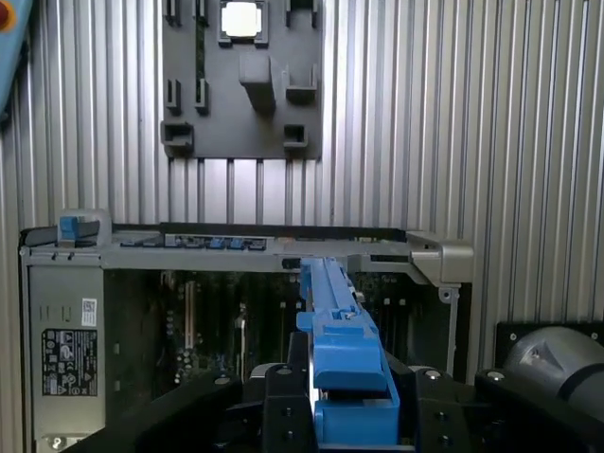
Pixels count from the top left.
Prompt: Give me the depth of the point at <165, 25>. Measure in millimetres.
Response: 485 mm.

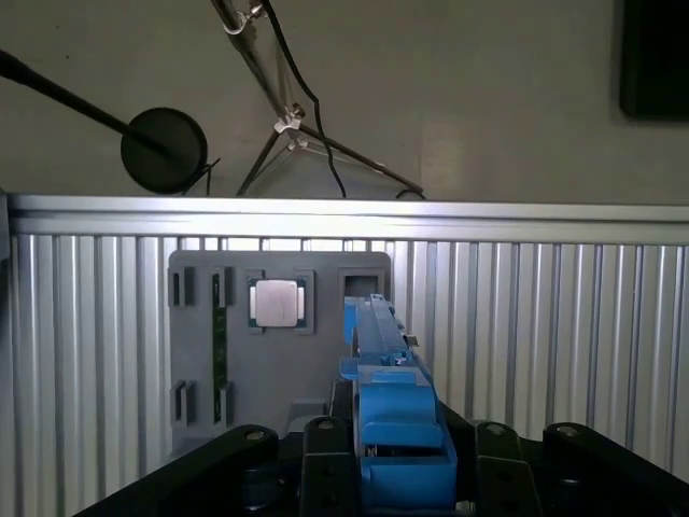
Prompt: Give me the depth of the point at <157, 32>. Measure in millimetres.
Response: 1197 mm.

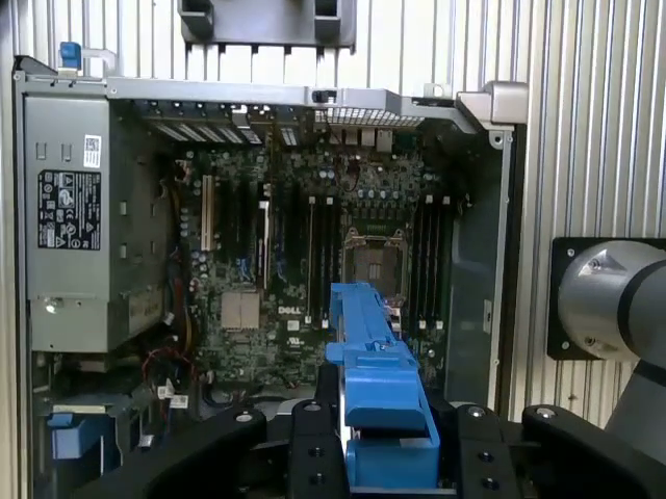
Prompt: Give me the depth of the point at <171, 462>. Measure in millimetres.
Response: 89 mm.

